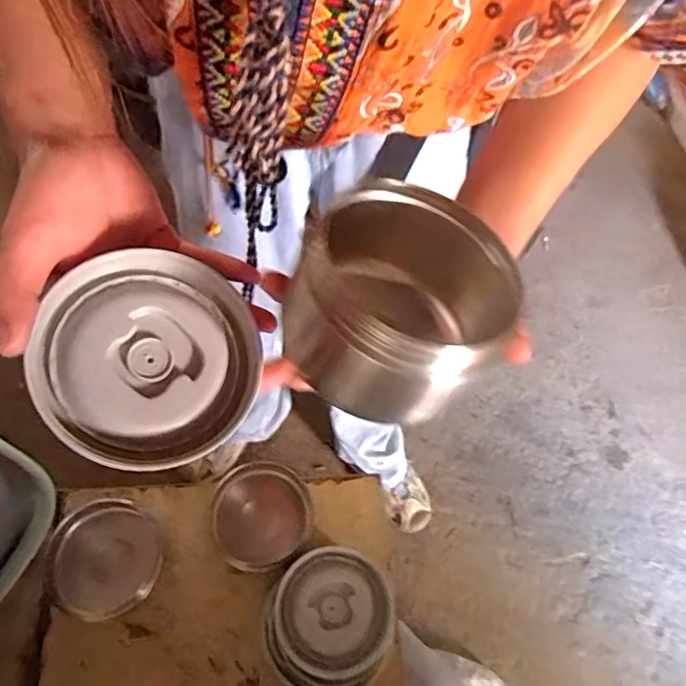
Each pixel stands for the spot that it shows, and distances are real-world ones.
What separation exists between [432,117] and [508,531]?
103.3 cm

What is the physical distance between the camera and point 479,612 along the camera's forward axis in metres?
1.081

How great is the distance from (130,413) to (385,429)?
0.835 m

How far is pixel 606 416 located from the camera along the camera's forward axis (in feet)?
4.266

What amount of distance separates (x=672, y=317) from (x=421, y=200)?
147.5cm

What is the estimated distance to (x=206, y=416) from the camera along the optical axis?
288mm

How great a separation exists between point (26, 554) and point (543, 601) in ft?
3.180

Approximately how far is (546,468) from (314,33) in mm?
1176

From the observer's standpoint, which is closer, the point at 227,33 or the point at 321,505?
the point at 227,33

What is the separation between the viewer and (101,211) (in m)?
0.284

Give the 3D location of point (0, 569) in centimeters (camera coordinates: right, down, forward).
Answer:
(-30.1, 19.9, 48.6)

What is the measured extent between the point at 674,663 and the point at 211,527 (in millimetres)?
1007

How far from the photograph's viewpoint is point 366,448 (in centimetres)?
104.9

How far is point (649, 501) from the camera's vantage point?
122.0 cm

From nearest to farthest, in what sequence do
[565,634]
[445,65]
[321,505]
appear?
1. [445,65]
2. [321,505]
3. [565,634]

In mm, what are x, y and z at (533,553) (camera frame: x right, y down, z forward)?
(392, 435, 1147)

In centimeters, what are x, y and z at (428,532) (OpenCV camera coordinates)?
(17.3, 38.6, 113.1)

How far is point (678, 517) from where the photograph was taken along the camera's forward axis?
1.210 m

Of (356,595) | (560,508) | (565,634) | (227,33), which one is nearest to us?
(227,33)

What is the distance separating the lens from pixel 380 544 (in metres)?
0.620

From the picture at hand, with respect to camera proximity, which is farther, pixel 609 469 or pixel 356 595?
pixel 609 469

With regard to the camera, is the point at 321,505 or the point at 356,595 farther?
the point at 321,505

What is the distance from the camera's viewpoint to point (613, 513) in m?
1.206
